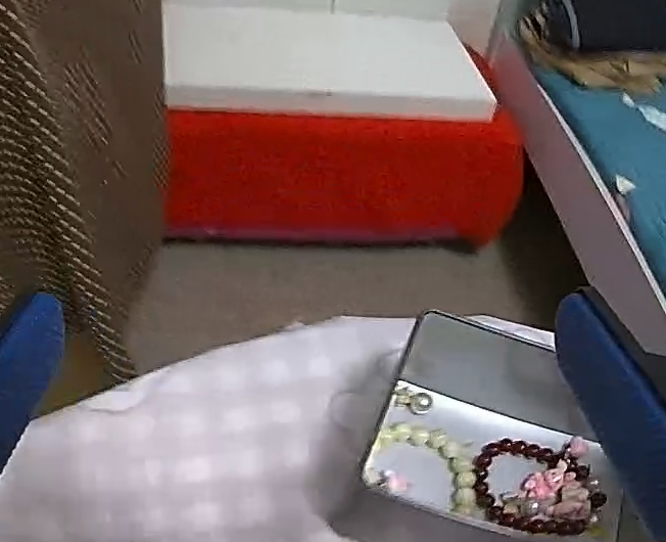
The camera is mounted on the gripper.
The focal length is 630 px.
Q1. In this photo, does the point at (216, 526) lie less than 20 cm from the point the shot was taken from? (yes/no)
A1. no

